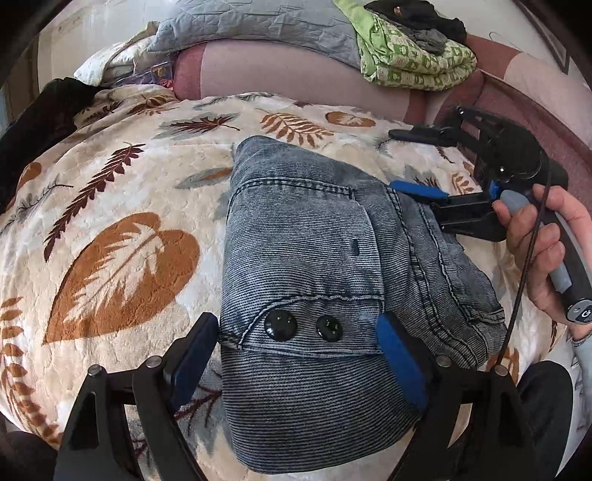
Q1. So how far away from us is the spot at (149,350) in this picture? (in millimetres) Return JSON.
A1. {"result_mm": 108}

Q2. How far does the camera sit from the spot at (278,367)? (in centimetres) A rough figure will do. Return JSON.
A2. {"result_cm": 8}

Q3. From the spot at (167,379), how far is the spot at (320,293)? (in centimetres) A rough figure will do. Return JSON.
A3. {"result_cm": 8}

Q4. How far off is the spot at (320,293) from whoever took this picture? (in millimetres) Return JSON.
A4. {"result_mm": 105}

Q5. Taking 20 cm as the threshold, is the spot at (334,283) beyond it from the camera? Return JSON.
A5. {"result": false}

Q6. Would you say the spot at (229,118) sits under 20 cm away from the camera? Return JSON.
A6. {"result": false}

